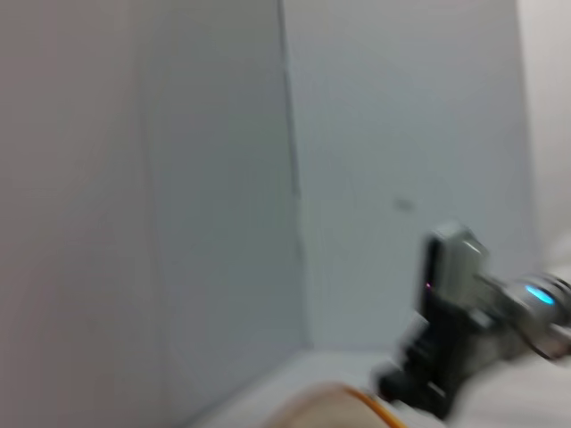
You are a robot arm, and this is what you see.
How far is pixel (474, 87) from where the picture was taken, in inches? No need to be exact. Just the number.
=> 35
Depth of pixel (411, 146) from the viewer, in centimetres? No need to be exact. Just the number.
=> 93
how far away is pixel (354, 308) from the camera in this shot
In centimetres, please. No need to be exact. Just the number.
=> 98
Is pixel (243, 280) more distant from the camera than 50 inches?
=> No
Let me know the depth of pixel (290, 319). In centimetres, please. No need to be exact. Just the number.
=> 101
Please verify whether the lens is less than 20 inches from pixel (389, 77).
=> No
